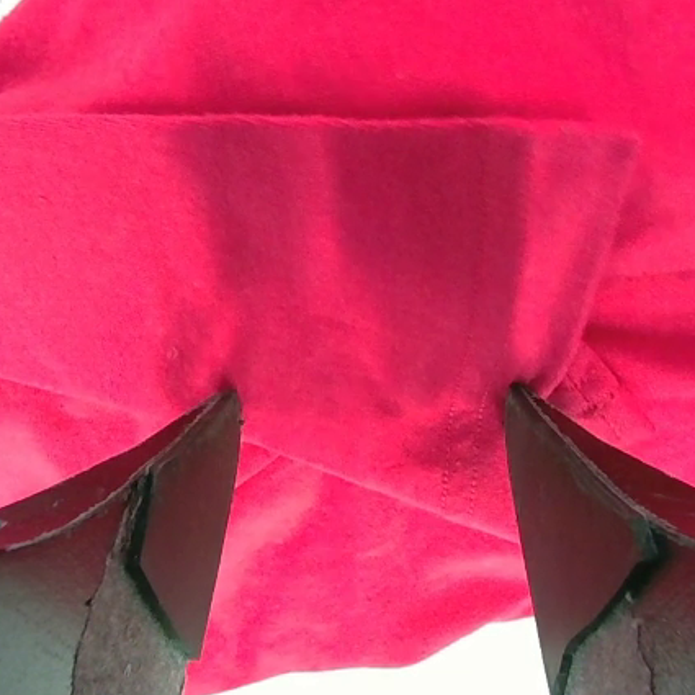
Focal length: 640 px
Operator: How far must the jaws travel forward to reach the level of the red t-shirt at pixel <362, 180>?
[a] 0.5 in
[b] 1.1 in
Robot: [a]
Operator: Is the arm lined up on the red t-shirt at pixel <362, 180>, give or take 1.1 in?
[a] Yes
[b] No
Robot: [b]
